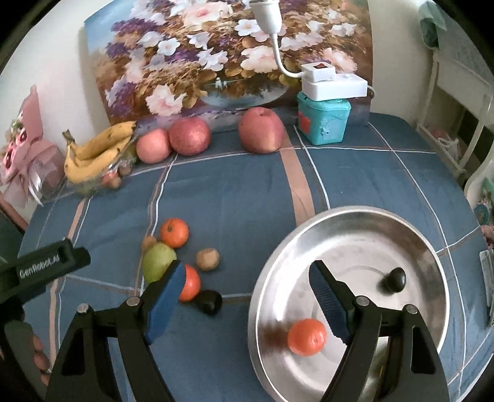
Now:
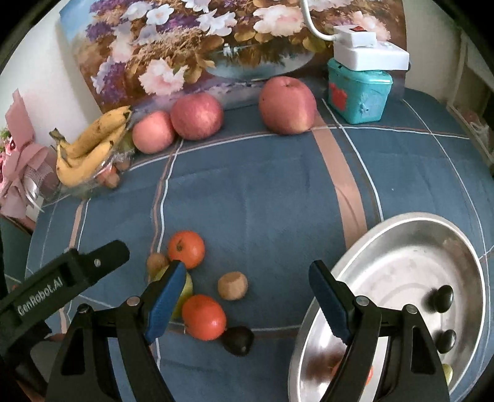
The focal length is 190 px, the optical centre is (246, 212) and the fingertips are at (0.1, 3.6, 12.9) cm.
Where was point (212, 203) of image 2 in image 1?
[197, 200]
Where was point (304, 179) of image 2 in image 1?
[268, 184]
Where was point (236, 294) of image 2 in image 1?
[210, 265]
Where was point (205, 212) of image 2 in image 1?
[191, 207]
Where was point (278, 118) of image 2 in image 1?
[251, 140]
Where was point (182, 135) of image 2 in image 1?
[177, 150]
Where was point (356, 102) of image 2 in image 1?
[317, 127]
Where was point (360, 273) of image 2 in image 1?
[306, 252]
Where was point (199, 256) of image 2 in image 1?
[184, 238]
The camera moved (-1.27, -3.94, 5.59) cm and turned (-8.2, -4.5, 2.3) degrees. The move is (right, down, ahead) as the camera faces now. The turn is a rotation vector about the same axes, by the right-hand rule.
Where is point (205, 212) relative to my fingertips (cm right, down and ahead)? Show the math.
Same point in image 1: (191, 207)
Lens distortion: small
With the camera's turn undone = (191, 207) rotated by (8.2, 4.5, -2.3) degrees = (206, 182)
Disparity in y = 182 - 212 = -30 px
Pixels from centre = 182 - 212 = -30 px
Depth = (focal length * move down - pixels from centre * move ahead) / disparity = (190 * (-3.94) - (-30) * 5.59) / (-30) = (-748.6 - (-167.7)) / (-30) = -580.9 / (-30) = 19.4 cm
Right of the camera = (x - centre x) * depth / focal length = (205 - 246) * 19.4 / 190 = -4.2 cm
Down from the camera = (y - centre y) * depth / focal length = (212 - 212) * 19.4 / 190 = 0.0 cm
From the fingertips = (right, down, depth) - fingertips = (-4.2, 0.0, 19.4) - (0.1, 3.6, 12.9) = (-4.3, -3.6, 6.5) cm
If I closed now, would that point be between the fingertips? no
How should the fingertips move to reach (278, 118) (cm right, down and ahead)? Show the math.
Same point in image 1: (251, 140)
Lens distortion: too large to triangulate
Estimated depth ≈ 20.1 cm
Right of the camera ≈ 3.7 cm
Down from the camera ≈ -11.0 cm
From the fingertips = (right, down, depth) - fingertips = (3.7, -11.0, 20.1) - (0.1, 3.6, 12.9) = (3.6, -14.6, 7.2) cm
If I closed now, would that point be between the fingertips? no
